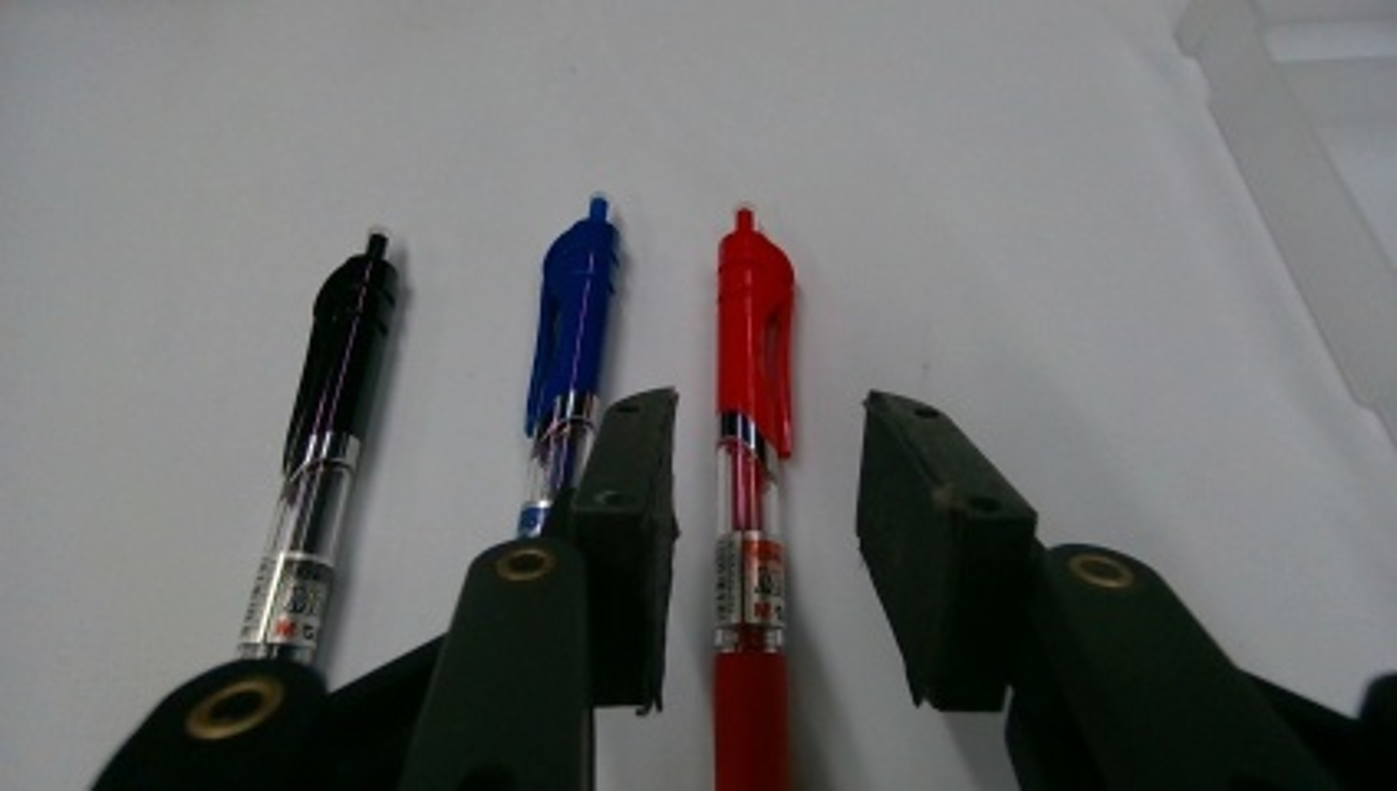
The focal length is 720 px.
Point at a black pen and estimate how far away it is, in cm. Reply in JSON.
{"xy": [285, 617], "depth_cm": 11.9}
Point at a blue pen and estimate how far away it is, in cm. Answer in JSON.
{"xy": [578, 265], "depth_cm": 15.2}
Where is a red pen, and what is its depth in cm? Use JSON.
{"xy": [752, 268], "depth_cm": 15.0}
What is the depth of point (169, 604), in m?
0.13
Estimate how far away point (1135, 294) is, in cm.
15.2
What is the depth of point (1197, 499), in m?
0.13
